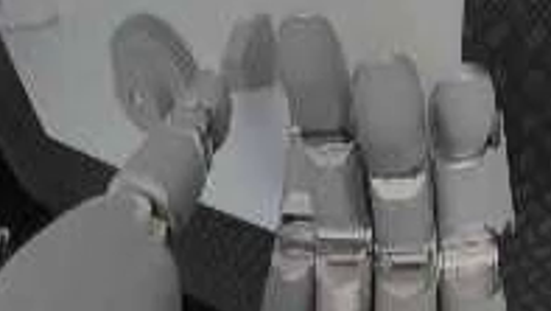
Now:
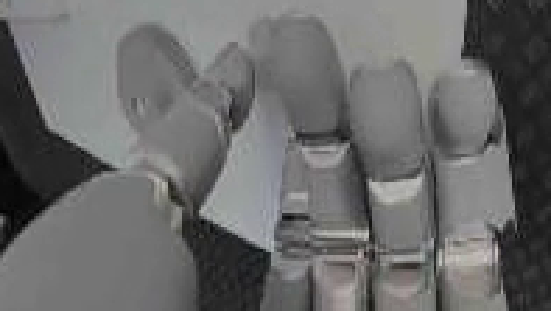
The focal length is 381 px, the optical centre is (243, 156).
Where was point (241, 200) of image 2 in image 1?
[247, 184]
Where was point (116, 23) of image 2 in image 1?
[107, 18]
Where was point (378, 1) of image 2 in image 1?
out of view
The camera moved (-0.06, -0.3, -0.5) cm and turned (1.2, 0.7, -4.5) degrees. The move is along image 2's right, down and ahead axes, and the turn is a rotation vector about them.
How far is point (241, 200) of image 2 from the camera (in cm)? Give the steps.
Match in image 1: (247, 184)
Lens distortion: too large to triangulate
Estimated depth ≈ 21.0 cm
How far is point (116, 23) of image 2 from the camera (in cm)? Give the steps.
Match in image 1: (107, 18)
Lens distortion: too large to triangulate
Estimated depth ≈ 20.6 cm
